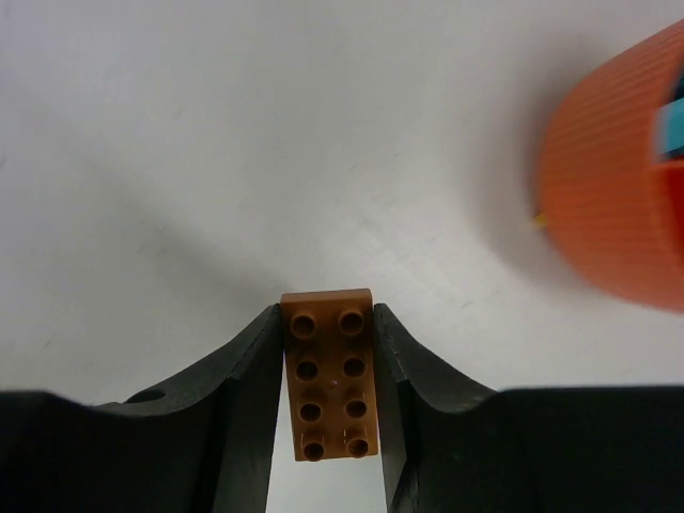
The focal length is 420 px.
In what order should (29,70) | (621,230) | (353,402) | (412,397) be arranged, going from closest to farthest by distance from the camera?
1. (412,397)
2. (353,402)
3. (621,230)
4. (29,70)

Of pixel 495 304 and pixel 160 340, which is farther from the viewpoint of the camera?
pixel 495 304

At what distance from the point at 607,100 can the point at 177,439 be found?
22.0cm

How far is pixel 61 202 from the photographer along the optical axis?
0.21 m

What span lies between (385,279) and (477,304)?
0.198 ft

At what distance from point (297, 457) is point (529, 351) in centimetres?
17.5

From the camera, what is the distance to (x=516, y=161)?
0.26 metres

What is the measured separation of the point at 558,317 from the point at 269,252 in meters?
0.19

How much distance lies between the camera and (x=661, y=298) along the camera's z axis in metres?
0.19

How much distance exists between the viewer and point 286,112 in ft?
0.77

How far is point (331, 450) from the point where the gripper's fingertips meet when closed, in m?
0.05

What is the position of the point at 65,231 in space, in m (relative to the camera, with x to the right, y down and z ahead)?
(-0.142, -0.014, 0.214)

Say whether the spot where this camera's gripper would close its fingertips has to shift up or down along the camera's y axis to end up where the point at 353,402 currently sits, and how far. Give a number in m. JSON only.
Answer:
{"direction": "down", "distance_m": 0.031}

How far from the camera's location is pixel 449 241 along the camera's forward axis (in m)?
0.25

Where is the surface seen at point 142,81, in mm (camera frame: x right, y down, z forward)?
(-106, -93, 219)

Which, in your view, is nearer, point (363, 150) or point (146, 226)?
point (146, 226)

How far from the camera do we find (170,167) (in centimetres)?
22.3

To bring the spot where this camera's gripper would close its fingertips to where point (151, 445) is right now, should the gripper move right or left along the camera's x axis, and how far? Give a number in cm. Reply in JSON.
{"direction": "left", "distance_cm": 1.8}

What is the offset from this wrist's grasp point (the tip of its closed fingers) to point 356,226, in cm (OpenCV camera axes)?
(1.2, -3.8, 9.3)

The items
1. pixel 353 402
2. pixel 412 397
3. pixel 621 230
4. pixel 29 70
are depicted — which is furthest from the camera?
pixel 29 70

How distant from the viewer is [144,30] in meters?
0.22

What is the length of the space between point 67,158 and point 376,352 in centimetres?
19.2

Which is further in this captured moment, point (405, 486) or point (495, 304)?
point (495, 304)

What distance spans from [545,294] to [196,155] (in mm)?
225

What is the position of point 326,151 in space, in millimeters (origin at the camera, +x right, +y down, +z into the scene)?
(-10, -61, 238)

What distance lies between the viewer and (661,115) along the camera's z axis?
0.548ft

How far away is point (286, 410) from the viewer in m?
0.24
